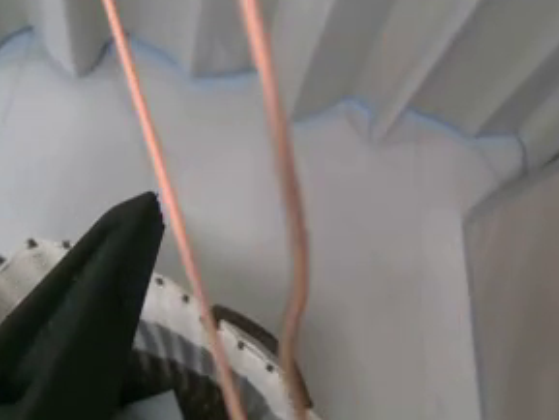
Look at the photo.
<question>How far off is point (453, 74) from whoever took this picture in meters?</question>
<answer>About 1.189 m</answer>
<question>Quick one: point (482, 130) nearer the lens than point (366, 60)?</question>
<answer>No</answer>
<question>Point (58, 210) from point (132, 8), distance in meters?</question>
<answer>About 0.379 m</answer>
